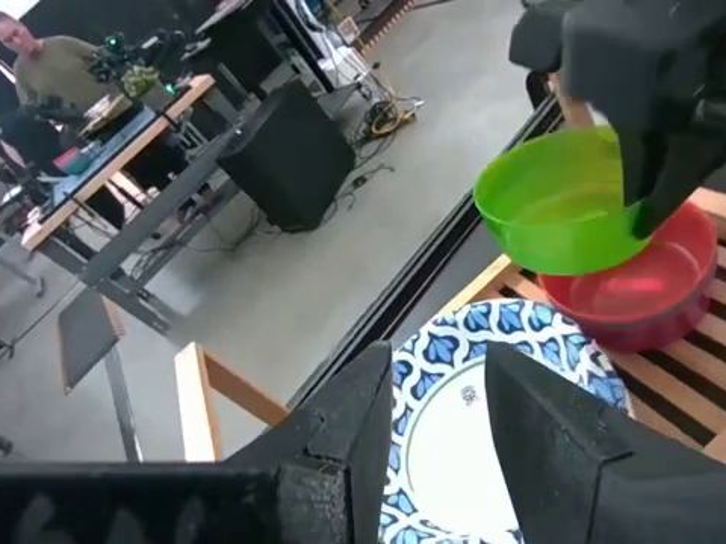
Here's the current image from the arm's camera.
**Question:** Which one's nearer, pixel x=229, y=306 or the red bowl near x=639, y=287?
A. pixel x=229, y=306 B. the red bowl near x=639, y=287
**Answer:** B

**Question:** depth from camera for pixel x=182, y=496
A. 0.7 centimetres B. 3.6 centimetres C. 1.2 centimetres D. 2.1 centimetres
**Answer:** B

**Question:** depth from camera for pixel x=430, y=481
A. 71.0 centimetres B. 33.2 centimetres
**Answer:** B

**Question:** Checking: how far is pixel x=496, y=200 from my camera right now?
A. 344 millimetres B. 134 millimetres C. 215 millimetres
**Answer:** A

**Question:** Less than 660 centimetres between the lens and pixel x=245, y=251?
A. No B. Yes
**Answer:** B

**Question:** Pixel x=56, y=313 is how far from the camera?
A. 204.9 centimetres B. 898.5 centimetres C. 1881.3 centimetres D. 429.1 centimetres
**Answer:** D

